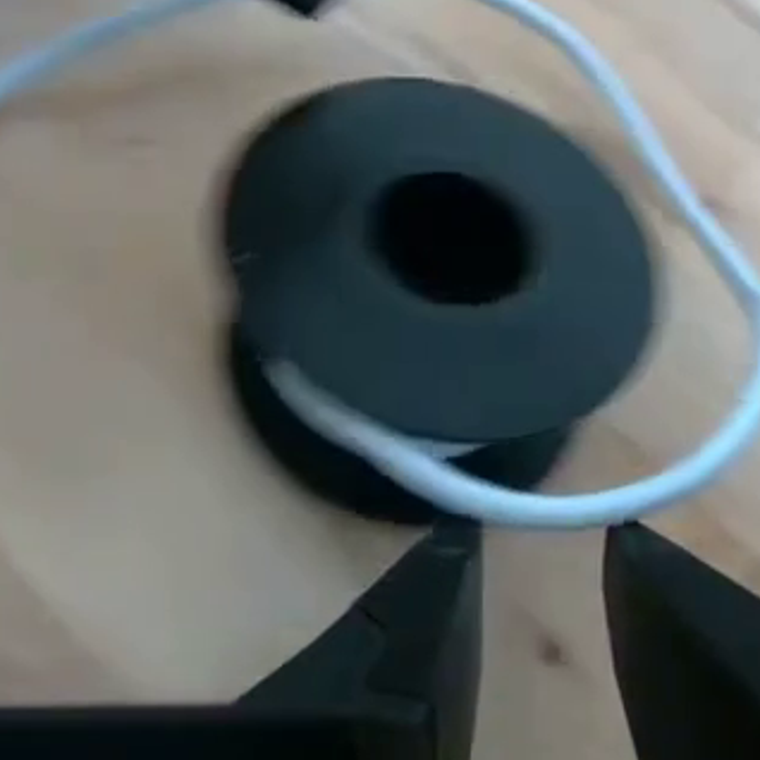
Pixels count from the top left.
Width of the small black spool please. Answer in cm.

6.1 cm.

